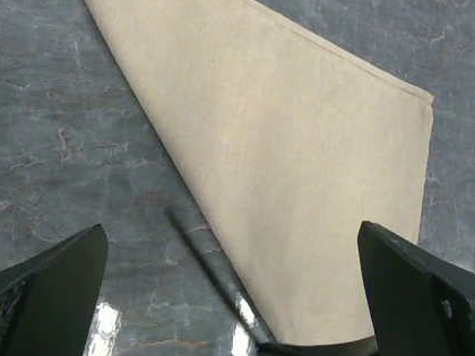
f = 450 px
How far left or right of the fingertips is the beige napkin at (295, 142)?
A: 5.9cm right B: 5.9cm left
A
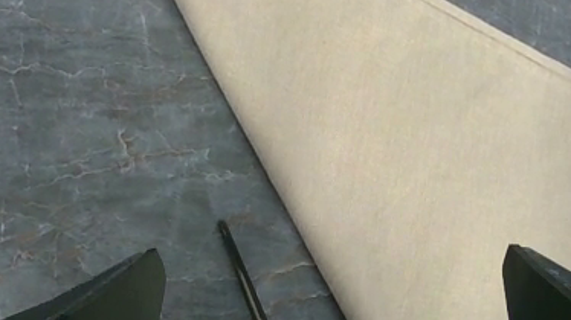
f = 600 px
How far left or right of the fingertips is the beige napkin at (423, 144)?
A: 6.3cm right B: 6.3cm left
A
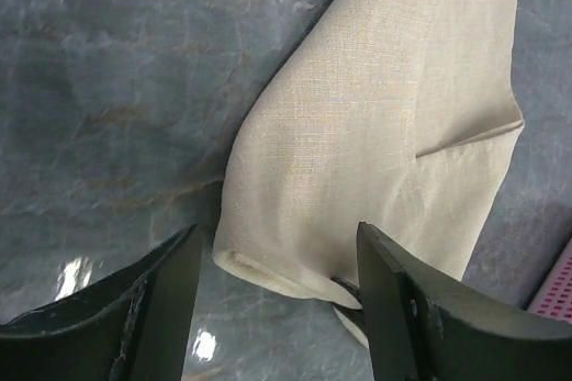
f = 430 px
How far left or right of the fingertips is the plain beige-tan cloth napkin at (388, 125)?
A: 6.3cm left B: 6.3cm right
B
